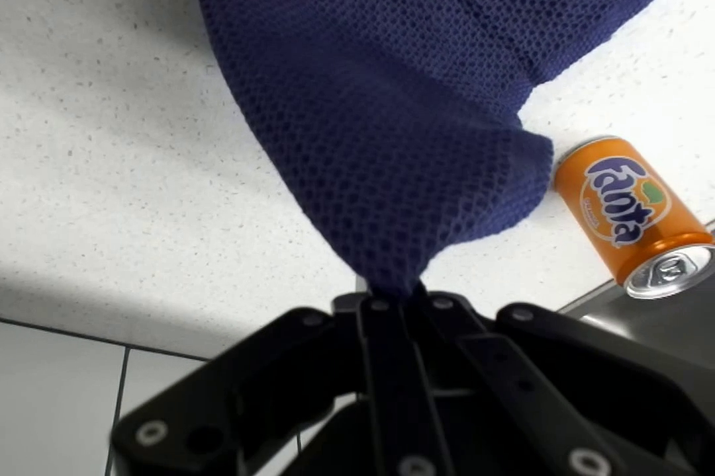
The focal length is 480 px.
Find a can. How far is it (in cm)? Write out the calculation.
Pixel: (651, 240)
Opposite edges: (588, 142), (684, 289)
Apparent size = sqrt((684 - 588)^2 + (289 - 142)^2) = 176 px
Physical size: about 11.4 cm
Distance = focal length * physical size / apparent size = 480 * 11.4 / 176 = 31.1 cm
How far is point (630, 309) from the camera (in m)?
0.53
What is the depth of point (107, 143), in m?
0.31
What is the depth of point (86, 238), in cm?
38.1
